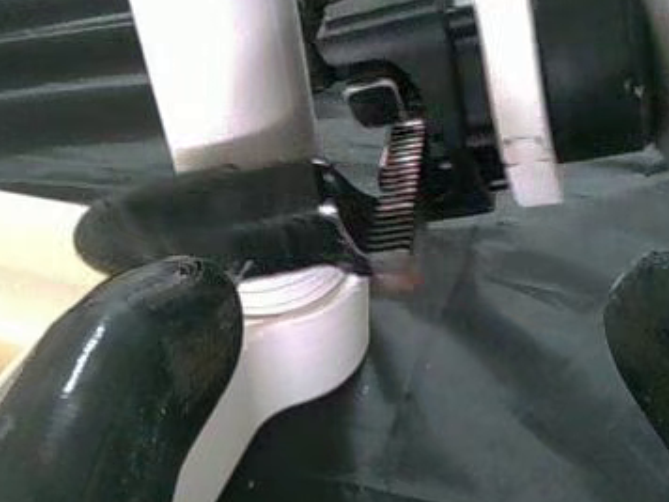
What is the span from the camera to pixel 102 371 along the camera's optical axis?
0.226 feet

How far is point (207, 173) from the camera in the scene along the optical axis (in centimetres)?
16.3

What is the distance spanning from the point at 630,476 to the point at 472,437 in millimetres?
43

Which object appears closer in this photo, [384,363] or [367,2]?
[367,2]

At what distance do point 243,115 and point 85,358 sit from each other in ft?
0.382

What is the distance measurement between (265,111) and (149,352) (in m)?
0.113

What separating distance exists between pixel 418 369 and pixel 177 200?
110 mm

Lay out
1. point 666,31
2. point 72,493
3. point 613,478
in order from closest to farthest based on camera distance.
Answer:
point 72,493
point 666,31
point 613,478

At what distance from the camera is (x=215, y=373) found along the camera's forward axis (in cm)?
9.4

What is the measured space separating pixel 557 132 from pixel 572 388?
0.106m

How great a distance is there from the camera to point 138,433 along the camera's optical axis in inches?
2.76

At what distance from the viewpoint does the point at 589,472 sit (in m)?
0.204

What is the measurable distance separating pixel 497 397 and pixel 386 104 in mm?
110

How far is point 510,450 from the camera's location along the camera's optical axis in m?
0.212

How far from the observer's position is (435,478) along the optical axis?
0.680 feet

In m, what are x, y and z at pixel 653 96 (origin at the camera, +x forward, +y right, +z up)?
(0.146, 0.062, 0.030)

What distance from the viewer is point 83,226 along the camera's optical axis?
0.567ft

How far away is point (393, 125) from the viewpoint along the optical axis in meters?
0.158

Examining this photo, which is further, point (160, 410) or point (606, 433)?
point (606, 433)

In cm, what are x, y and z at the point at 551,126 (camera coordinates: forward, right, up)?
(14.6, 4.2, 2.4)

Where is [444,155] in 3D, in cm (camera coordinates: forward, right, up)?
(15.6, 2.2, 1.9)

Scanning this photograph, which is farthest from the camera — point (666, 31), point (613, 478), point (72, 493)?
point (613, 478)
